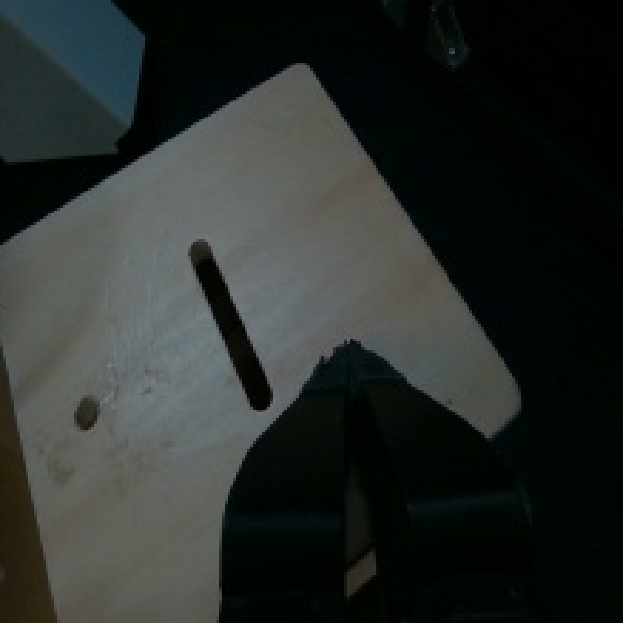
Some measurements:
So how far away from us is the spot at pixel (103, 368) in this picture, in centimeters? 15.1 centimeters.
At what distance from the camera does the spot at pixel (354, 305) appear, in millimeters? 151 millimeters.
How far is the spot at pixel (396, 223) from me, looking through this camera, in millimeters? 161 millimeters.
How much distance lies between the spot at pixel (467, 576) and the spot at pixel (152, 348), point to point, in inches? 4.5 inches.
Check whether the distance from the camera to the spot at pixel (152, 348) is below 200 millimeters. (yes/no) Yes.
